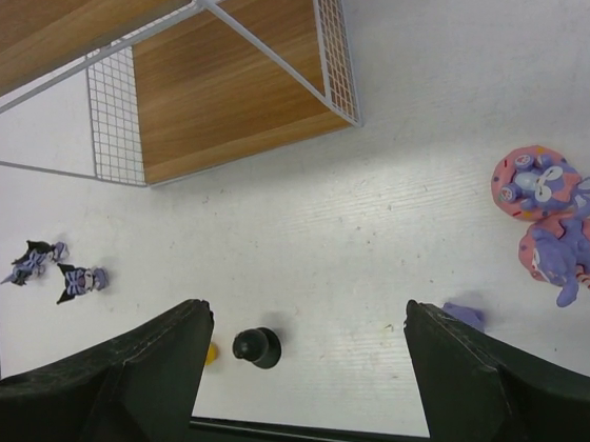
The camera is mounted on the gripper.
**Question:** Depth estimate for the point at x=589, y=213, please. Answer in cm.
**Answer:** 27.0

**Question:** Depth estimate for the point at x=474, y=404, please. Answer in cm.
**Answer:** 8.3

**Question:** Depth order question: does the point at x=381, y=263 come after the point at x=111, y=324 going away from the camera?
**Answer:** No.

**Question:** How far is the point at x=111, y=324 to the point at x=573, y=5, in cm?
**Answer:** 64.0

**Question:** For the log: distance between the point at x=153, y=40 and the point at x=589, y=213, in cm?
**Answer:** 52.3

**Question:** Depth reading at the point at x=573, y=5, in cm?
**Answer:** 34.1

